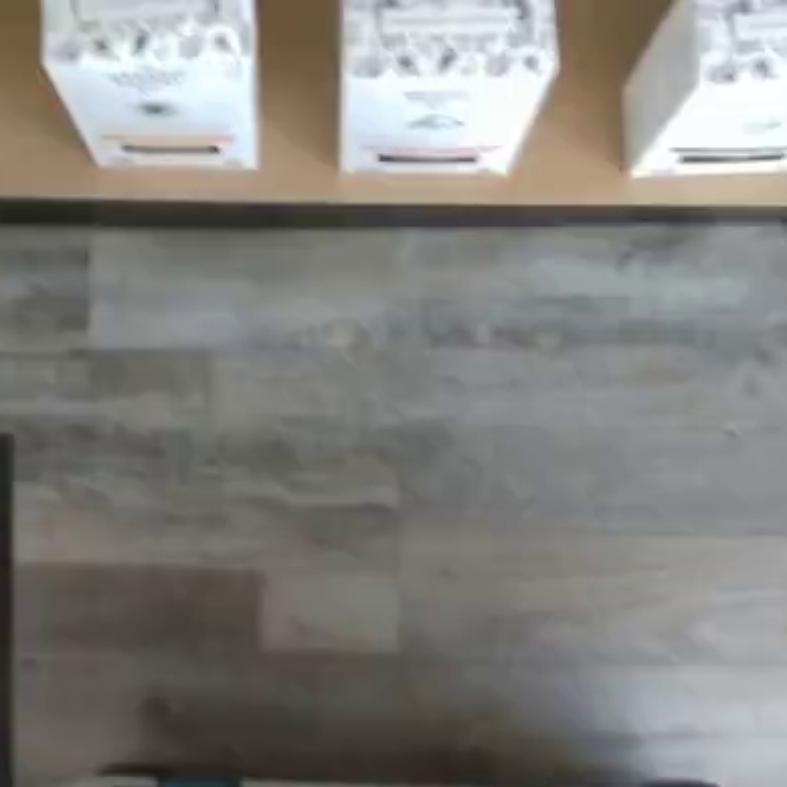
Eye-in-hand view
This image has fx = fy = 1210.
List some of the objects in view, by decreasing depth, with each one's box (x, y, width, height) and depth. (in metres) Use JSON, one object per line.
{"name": "white cardboard box", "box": [42, 0, 217, 170], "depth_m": 0.753}
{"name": "white cardboard box", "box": [340, 0, 218, 174], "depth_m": 0.720}

